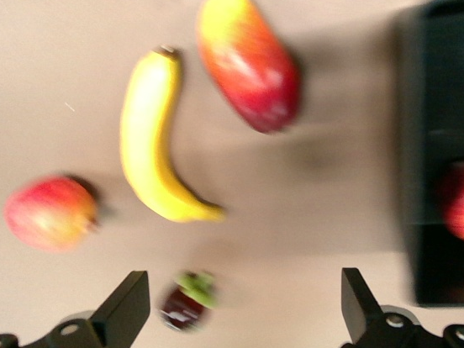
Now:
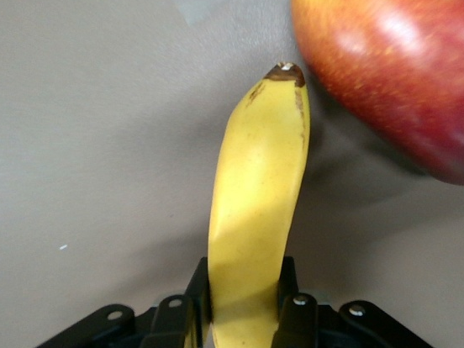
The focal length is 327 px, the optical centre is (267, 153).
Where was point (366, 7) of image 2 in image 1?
[231, 47]
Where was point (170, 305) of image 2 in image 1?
on the gripper
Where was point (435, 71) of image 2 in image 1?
[250, 82]
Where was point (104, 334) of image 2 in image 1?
on the gripper
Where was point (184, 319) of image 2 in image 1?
on the gripper
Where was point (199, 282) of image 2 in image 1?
on the gripper
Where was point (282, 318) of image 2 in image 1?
on the gripper
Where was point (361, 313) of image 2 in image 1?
on the gripper
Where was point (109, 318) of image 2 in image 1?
on the gripper
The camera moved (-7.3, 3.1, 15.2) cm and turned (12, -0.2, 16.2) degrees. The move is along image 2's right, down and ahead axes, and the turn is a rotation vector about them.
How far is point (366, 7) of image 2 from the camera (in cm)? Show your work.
In image 1: (231, 47)
Lens distortion: small
With the camera's turn undone = (231, 47) rotated by (-12, 0.2, -16.2) degrees = (216, 131)
Parallax in x = 216 − 366 = -150 px
Pixels from centre = 216 − 267 = -51 px
Depth = (focal length × move right − pixels from centre × move ahead) / parallax = (327 × (-7.3) − (-51) × 15.2) / (-150) = (-2387.1 − (-775.2)) / (-150) = -1611.9 / (-150) = 10.7 cm
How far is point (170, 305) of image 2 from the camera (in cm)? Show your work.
In image 1: it moves with the camera, so can't triangulate
Depth by eye ≈ 11.6 cm
